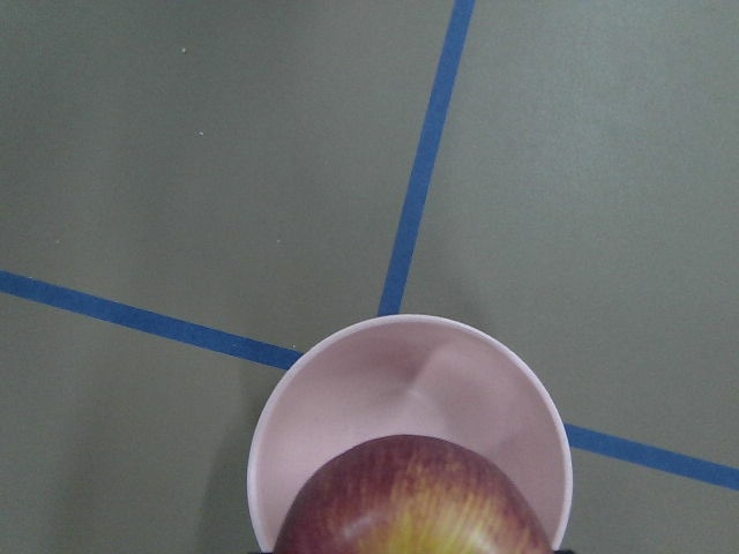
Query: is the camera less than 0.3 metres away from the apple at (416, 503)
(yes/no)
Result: Yes
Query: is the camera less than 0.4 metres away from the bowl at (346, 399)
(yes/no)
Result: Yes
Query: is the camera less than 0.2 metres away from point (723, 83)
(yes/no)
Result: No
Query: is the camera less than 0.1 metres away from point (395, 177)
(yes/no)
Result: No
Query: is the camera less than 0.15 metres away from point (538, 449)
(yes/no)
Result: No
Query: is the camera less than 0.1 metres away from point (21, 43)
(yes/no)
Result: No
